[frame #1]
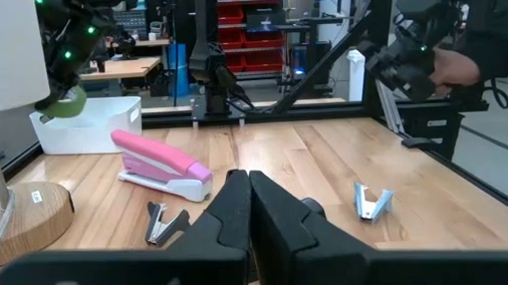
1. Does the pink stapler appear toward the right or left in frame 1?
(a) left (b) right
a
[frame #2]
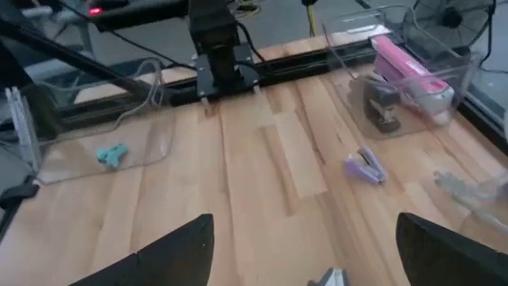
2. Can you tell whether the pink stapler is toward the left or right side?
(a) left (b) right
b
